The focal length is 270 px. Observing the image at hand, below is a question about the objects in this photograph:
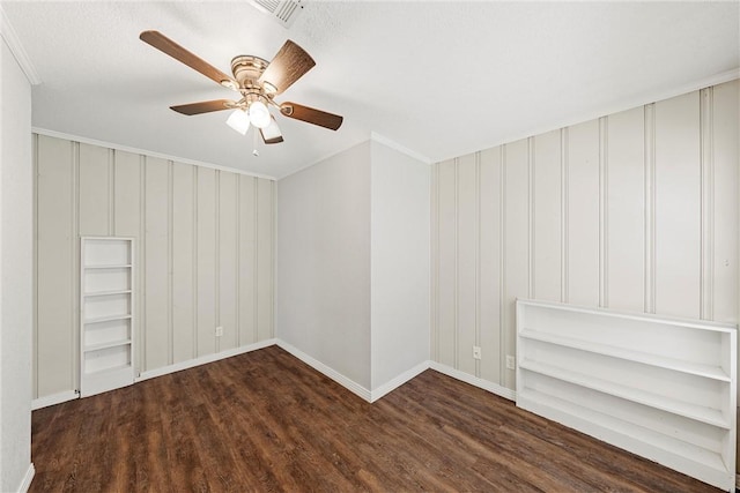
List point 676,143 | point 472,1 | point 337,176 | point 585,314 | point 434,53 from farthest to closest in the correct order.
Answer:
point 337,176 > point 585,314 > point 676,143 > point 434,53 > point 472,1

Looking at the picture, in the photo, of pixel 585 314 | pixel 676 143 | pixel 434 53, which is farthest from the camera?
pixel 585 314

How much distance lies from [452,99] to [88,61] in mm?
2238

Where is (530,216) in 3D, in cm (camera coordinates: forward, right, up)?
(249, 147, 28)

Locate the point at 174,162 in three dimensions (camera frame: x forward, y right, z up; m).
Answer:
(3.17, -2.29, 0.99)

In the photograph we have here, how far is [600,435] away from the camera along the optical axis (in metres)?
2.02

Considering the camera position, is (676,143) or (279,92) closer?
(279,92)

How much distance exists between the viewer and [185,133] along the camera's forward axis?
2.53 metres

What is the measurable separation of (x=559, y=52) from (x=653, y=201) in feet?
4.23

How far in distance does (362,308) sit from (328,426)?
3.22 feet

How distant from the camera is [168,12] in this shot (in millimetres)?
1228

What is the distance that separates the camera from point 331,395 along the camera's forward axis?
261 centimetres

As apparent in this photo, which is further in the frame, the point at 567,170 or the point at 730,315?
the point at 567,170

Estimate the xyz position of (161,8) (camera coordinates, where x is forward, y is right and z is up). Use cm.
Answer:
(121, -93, 106)

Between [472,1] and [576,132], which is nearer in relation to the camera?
[472,1]

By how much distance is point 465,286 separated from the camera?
2.93 meters

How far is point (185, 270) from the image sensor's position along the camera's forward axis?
3260mm

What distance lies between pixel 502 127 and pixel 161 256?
12.5 feet

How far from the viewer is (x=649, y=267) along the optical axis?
6.31ft

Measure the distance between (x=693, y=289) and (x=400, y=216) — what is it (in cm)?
217

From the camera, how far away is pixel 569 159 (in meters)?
2.27

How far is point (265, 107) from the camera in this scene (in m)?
1.43

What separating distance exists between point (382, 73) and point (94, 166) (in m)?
3.02
